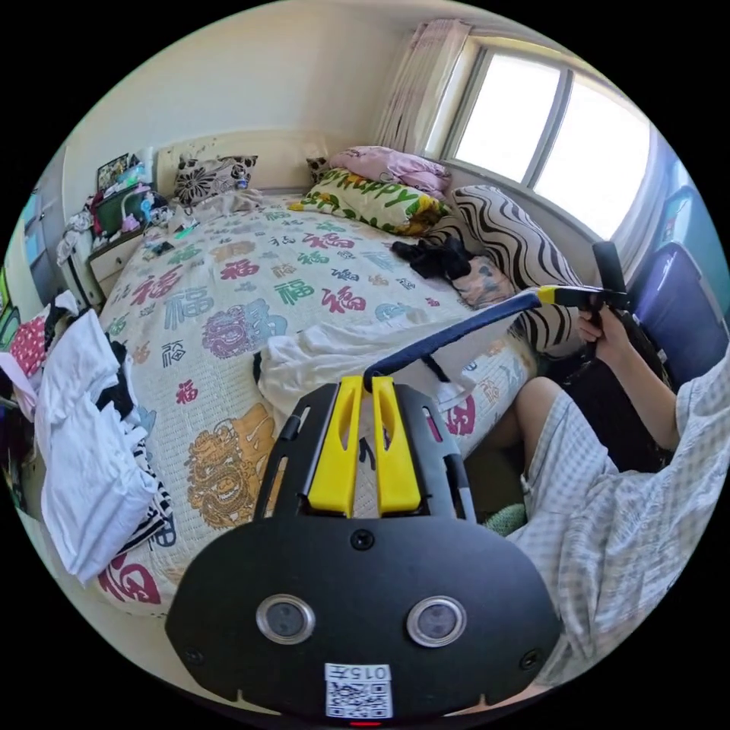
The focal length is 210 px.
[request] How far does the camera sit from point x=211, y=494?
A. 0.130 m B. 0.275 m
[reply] B.
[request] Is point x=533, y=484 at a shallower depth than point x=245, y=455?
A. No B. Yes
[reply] A.
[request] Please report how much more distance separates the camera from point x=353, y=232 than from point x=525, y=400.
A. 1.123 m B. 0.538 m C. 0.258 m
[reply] B.
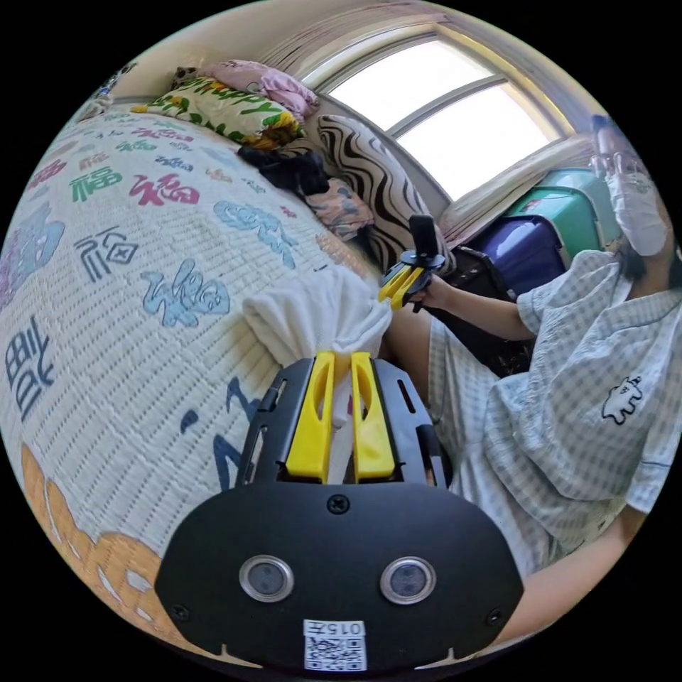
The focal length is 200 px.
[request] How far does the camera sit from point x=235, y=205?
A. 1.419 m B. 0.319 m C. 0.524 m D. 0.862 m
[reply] B.
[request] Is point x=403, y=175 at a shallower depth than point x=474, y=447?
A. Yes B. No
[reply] B.
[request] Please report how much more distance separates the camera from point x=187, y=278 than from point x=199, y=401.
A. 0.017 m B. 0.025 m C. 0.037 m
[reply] C.
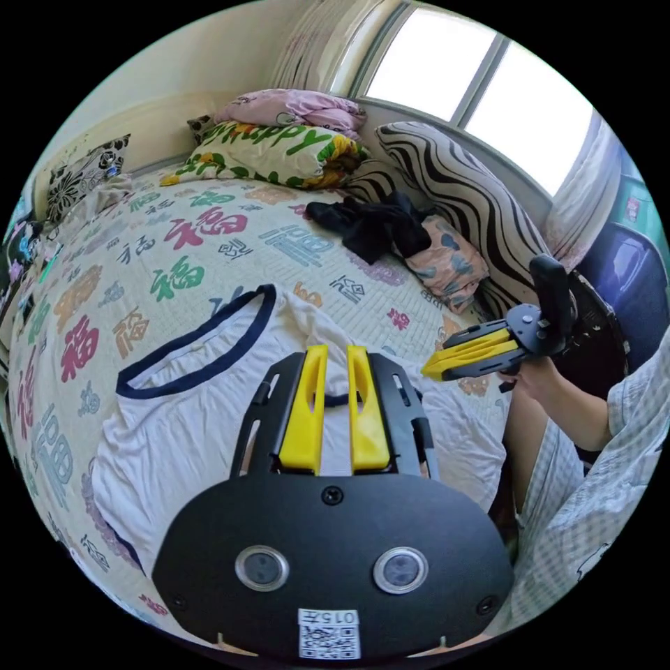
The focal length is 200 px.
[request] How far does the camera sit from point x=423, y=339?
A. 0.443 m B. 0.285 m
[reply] A.
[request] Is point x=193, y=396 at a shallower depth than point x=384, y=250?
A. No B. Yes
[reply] B.
